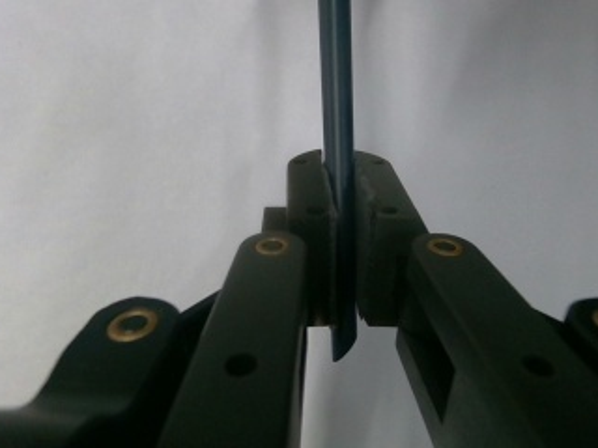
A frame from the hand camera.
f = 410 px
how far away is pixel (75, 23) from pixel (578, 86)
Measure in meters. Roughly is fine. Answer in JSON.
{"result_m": 0.19}

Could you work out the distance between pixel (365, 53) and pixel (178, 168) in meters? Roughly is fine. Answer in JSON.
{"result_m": 0.08}

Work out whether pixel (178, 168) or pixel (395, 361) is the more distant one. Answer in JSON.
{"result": "pixel (178, 168)"}

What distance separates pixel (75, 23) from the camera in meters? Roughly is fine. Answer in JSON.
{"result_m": 0.16}

